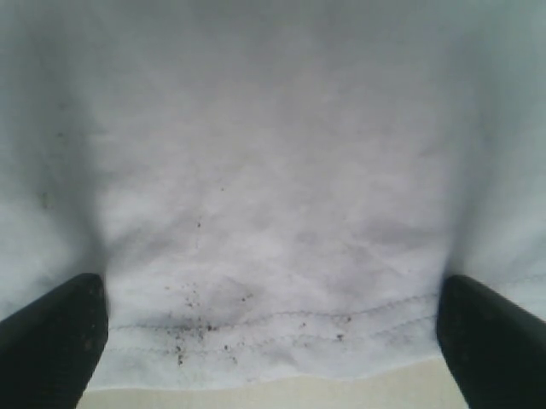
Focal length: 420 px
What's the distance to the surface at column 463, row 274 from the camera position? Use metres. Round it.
0.12

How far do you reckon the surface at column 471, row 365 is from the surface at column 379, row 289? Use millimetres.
29

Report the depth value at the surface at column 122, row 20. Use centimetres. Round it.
9

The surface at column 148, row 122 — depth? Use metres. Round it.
0.10

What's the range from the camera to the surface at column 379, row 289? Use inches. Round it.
5

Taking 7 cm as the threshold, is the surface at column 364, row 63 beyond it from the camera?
yep

